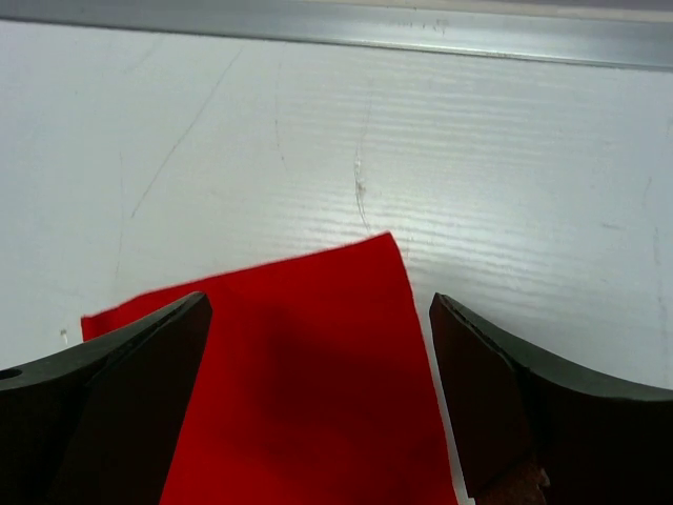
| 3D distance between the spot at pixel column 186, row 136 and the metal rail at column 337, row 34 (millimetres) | 88 |
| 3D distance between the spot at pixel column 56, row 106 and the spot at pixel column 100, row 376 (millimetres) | 209 |
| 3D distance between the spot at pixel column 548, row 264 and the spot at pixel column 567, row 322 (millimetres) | 24 |
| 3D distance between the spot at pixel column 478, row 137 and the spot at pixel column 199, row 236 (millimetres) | 136 |
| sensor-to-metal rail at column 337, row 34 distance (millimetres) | 192 |
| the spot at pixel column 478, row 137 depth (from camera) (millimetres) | 175 |
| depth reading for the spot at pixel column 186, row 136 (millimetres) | 206 |
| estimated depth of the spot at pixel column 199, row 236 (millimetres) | 200 |
